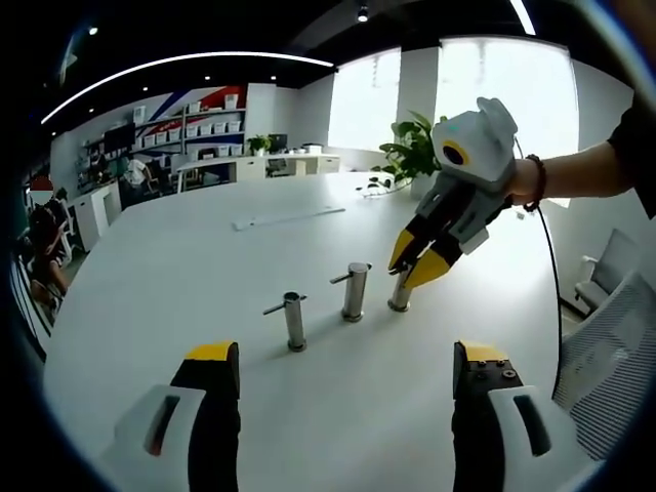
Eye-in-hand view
Q1. please estimate depth for the spot at (466, 87)
Answer in a sentence.
A1. That's 167 cm.

Q2. please estimate depth for the spot at (253, 193)
Answer in a sentence.
A2. That's 73 cm.

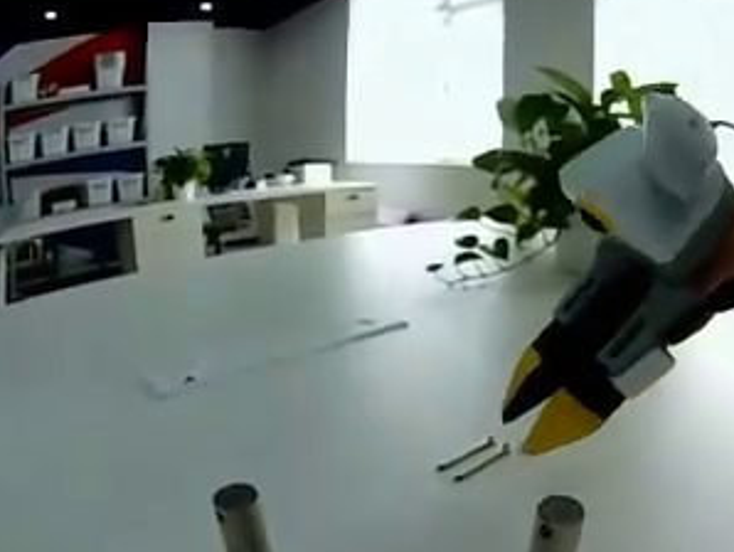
Q3. please estimate depth for the spot at (713, 235)
Answer in a sentence.
A3. That's 21 cm.

Q4. please estimate depth for the spot at (678, 494)
Answer in a sentence.
A4. That's 26 cm.

